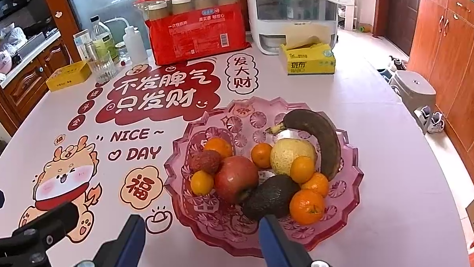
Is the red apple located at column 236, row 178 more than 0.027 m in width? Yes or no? yes
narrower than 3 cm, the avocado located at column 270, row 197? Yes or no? no
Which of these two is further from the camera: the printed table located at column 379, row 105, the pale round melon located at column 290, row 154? the printed table
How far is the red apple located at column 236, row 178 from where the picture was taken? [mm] 318 mm
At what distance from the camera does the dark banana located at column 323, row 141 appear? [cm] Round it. 32 cm
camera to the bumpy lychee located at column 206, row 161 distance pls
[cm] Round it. 33 cm
